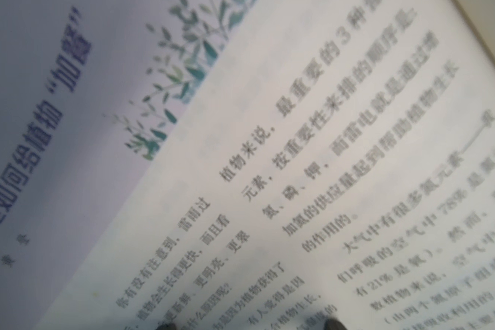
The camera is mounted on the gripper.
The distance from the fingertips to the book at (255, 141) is 0.064 m.
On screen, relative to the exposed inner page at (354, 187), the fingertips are lower.
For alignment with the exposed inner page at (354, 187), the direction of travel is right.
